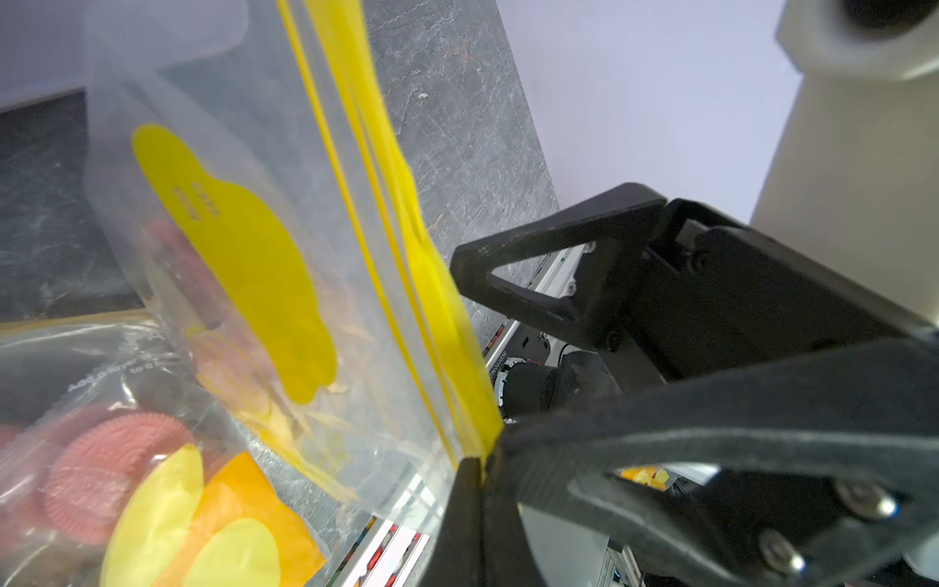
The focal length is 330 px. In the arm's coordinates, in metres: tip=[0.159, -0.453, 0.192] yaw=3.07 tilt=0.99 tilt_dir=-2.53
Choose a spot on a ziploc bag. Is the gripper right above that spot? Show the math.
Ziploc bag: pixel (138, 498)
Where the gripper would land: (266, 393)
Gap right in the picture: about -0.058 m
Gap up in the picture: about -0.023 m
Picture right, in the arm's axes = (cos(yaw), sin(yaw)) = (cos(3.07), sin(3.07)) = (-0.997, 0.072)
Picture up, in the arm's axes = (-sin(yaw), cos(yaw)) = (-0.072, -0.997)
Move = gap right * picture right + gap up * picture up = -0.058 * (-0.997, 0.072) + (-0.023) * (-0.072, -0.997) = (0.059, 0.019) m
New position = tip + move = (0.159, -0.453) + (0.059, 0.019) = (0.218, -0.434) m
Length of the move = sqrt(0.059^2 + 0.019^2) = 0.062 m
Lined up (within 0.02 m)? 0.062 >= 0.02, so no
